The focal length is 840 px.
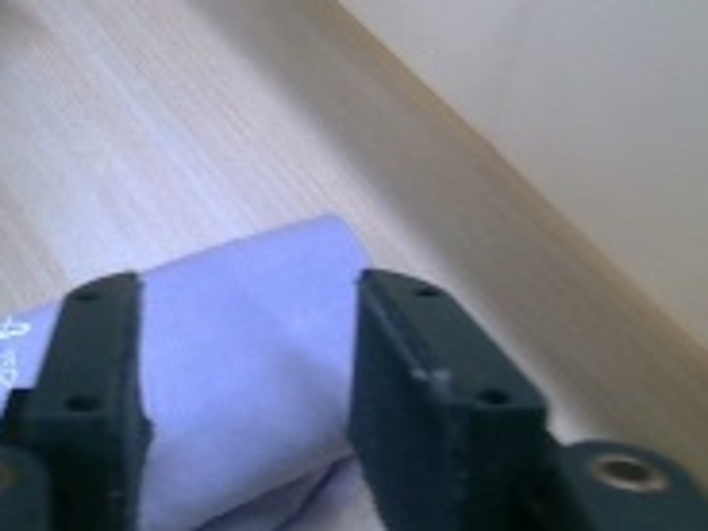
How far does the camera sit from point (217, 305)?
133 millimetres

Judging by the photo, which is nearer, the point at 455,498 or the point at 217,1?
the point at 455,498

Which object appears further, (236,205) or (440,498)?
(236,205)

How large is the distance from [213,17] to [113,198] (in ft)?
0.182

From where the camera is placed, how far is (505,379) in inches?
3.14

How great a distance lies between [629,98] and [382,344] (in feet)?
0.227

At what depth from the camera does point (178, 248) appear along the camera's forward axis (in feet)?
0.548

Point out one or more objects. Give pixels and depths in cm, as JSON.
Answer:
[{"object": "folded cloth", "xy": [209, 390], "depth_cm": 12.4}]

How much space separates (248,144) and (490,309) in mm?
61

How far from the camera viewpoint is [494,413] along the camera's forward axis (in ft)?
0.247

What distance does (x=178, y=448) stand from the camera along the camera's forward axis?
12.0 centimetres

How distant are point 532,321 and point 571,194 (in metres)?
0.024

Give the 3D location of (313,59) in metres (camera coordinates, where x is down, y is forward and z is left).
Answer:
(-0.047, 0.194, 0.010)

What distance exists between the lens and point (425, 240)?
17.2cm

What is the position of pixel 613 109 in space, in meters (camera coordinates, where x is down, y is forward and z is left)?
(-0.024, 0.143, -0.039)

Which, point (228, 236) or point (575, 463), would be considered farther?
point (228, 236)

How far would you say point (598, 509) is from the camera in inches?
2.67

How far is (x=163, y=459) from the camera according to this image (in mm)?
118
